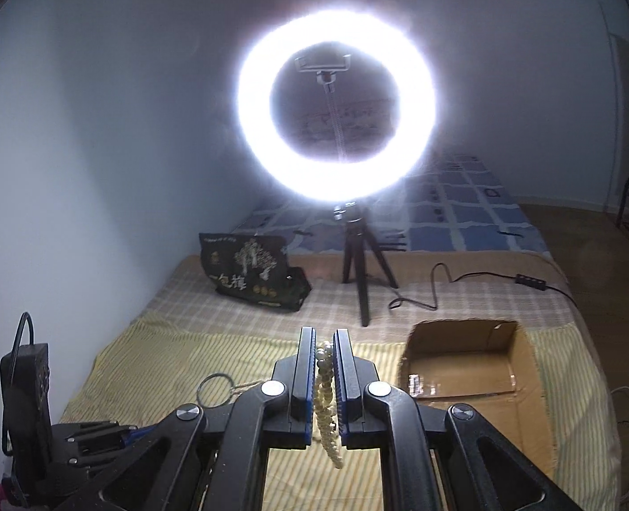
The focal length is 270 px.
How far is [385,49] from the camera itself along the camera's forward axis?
254 millimetres

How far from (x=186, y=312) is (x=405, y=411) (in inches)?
23.53

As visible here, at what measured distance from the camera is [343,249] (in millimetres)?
689

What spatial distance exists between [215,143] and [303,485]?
97.1 centimetres

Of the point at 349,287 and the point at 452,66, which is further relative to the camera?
the point at 452,66

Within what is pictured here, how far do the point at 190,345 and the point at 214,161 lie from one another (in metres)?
0.648

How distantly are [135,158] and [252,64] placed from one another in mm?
470

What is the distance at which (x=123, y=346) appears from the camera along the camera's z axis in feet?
1.578

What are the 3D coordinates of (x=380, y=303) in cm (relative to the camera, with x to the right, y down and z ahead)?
(12.0, 8.7, 48.3)

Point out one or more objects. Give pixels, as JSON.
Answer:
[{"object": "ring light", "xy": [337, 107]}]

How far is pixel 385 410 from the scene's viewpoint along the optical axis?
0.066 m

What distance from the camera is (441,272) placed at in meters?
0.513

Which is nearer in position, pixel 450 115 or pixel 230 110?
pixel 230 110

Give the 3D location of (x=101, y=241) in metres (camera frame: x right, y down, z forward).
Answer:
(-0.492, -0.037, 0.490)

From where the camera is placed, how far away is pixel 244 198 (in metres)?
1.048

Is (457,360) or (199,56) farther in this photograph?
(199,56)

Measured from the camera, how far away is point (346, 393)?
0.074 m

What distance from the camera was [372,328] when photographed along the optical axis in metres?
0.433
